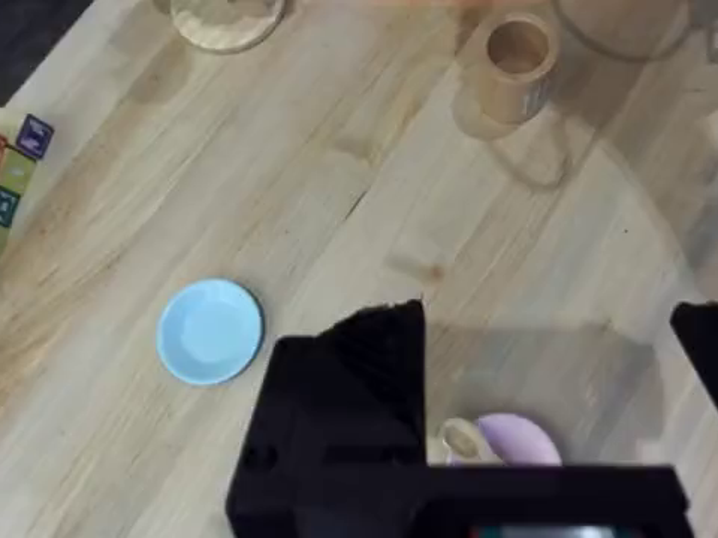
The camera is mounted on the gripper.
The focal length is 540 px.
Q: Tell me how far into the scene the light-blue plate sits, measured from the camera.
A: 41.1 centimetres
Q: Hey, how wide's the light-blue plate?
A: 7.9 centimetres
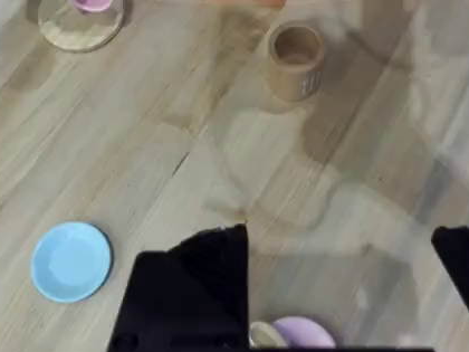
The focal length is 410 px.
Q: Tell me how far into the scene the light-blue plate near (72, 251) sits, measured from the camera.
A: 40.6 centimetres
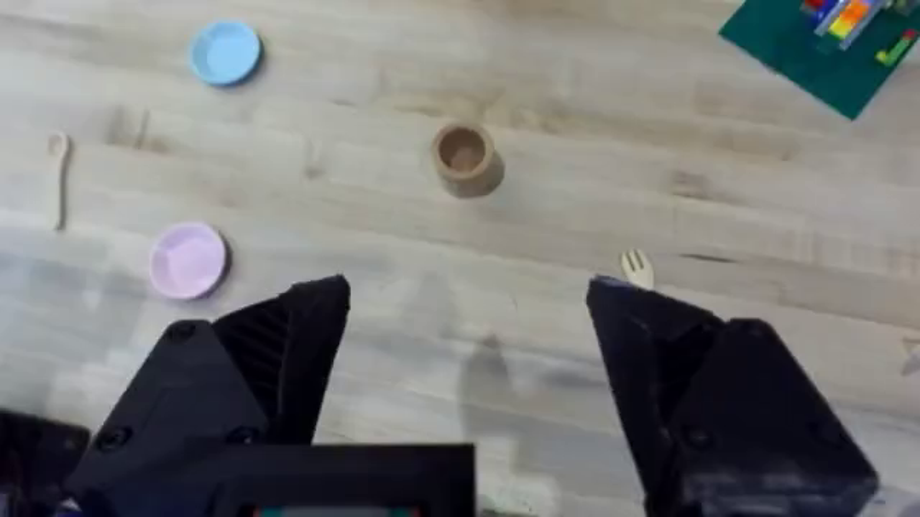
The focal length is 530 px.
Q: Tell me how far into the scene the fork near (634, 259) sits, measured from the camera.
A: 51.0 centimetres
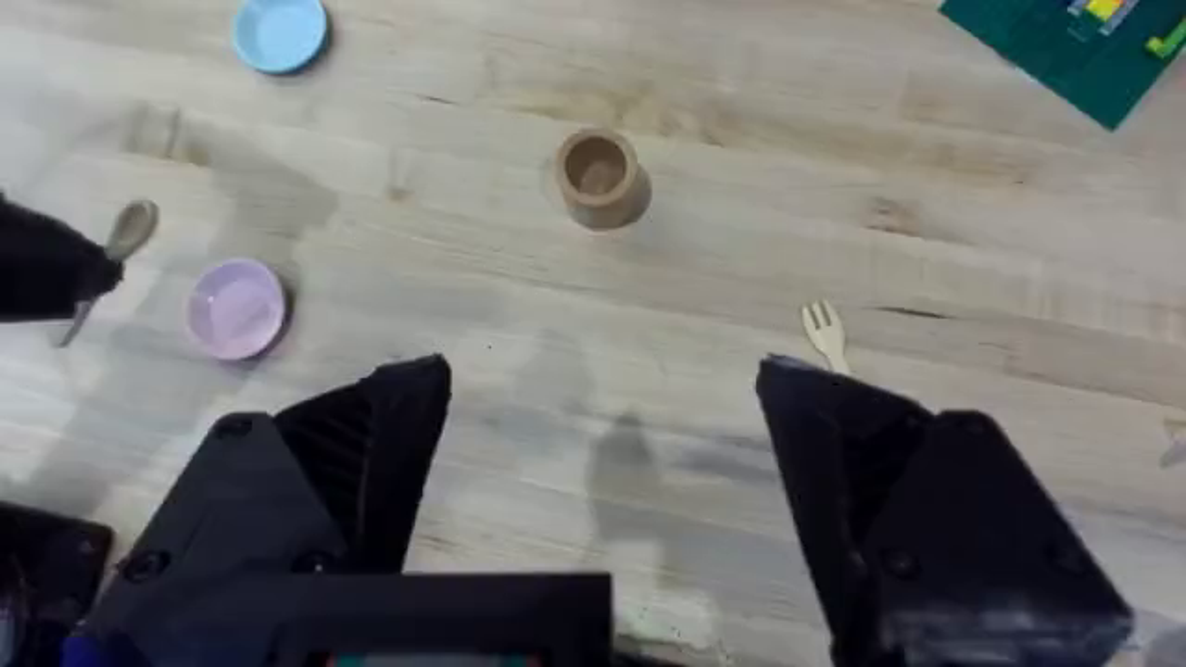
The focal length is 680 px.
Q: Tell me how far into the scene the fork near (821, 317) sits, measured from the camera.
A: 50.3 centimetres
